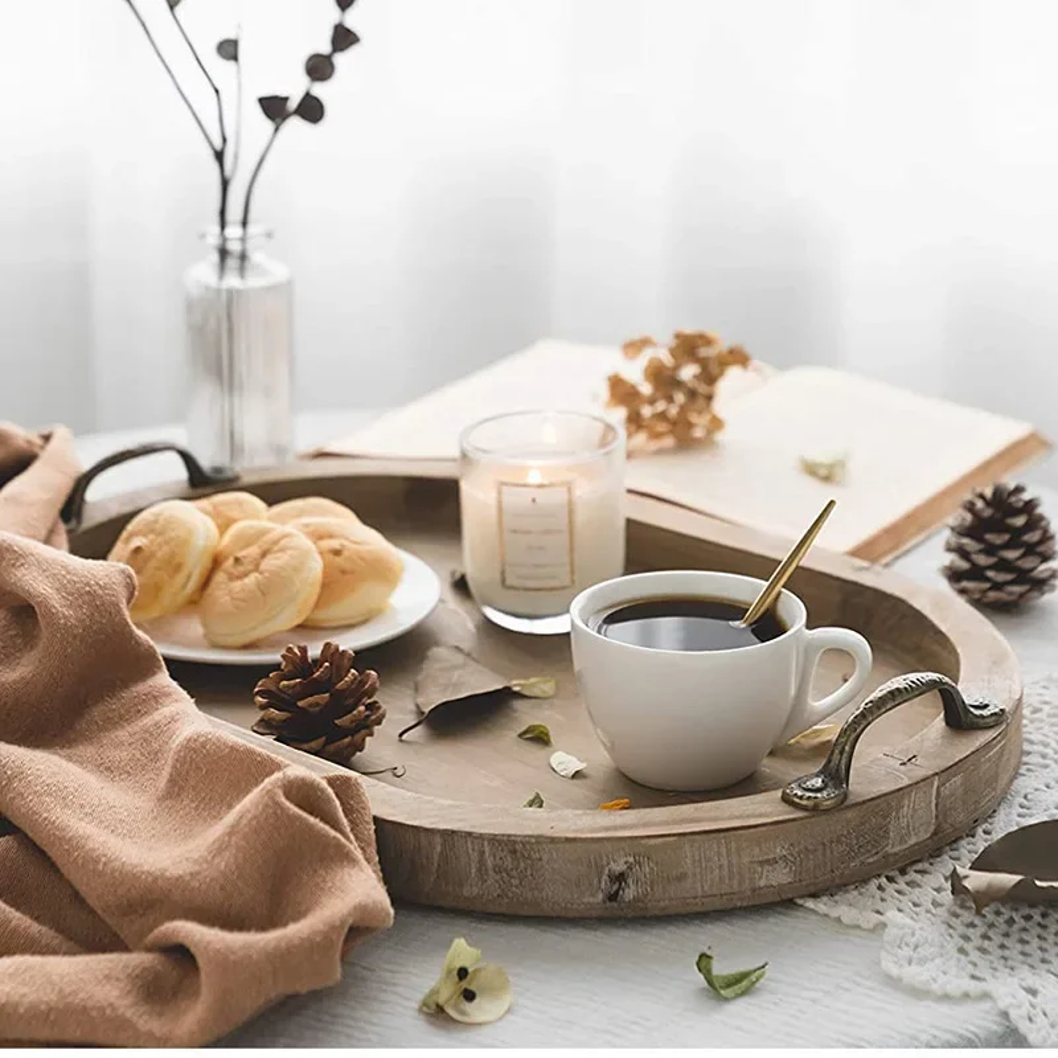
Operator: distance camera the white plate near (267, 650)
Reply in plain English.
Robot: The white plate near (267, 650) sits about 119cm away.
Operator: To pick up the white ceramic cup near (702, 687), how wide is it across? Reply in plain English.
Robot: Best guess: 8cm.
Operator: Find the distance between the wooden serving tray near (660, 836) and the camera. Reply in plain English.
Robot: 100cm from the camera.
